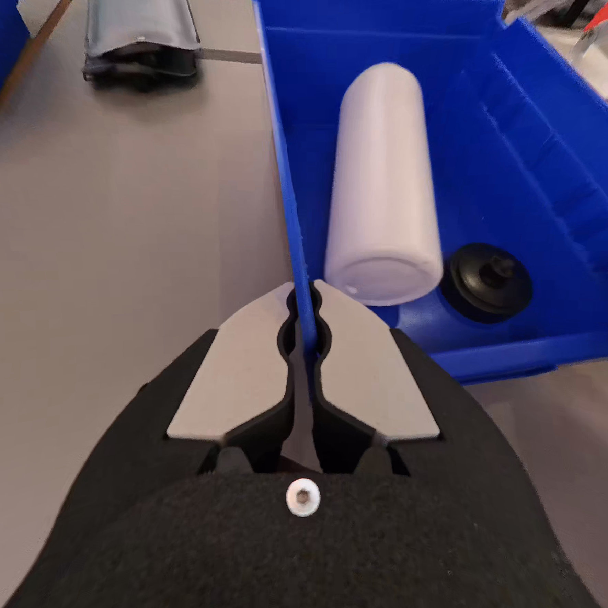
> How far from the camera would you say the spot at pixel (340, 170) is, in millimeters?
196 mm.
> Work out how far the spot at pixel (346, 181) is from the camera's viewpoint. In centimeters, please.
18.4 cm.
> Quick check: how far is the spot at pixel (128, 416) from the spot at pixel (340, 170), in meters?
0.191 m.
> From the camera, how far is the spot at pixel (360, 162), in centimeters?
18.3 cm.
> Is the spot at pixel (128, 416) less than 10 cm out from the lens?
Yep.
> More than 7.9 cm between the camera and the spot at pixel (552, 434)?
Yep.
